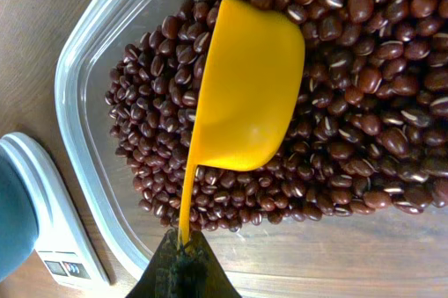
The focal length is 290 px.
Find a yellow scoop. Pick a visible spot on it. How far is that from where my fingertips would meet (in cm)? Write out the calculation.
Where the fingertips would meet: at (188, 243), depth ≈ 9.5 cm
Yellow scoop: at (253, 76), depth ≈ 8.4 cm
Forward = object depth - fingertip depth = 8.4 - 9.5 = -1.1 cm
Right of the fingertips ≈ 1.9 cm
Down from the fingertips ≈ -5.3 cm
Straight-line distance = √(forward² + right² + down²) = √((-1.1)² + 1.9² + (-5.3)²) = 5.7 cm
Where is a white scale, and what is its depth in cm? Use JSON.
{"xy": [62, 245], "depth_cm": 34.0}
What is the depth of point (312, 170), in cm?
10.7
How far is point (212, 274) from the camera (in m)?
0.064
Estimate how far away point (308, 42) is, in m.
0.090
